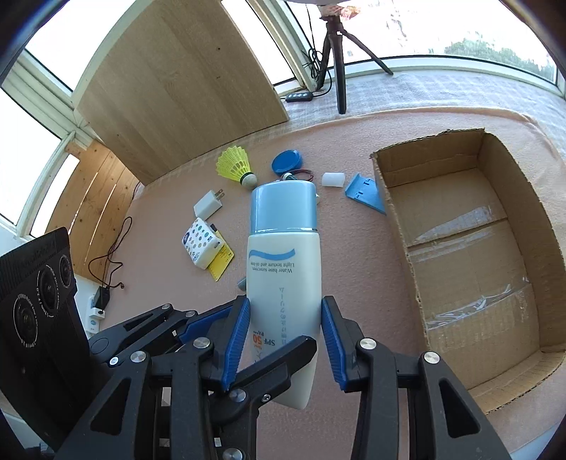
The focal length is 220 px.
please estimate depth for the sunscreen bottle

11.1 cm

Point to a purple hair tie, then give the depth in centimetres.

no purple hair tie in this image

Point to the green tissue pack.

not in view

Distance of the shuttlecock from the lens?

34.0 cm

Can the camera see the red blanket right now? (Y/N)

N

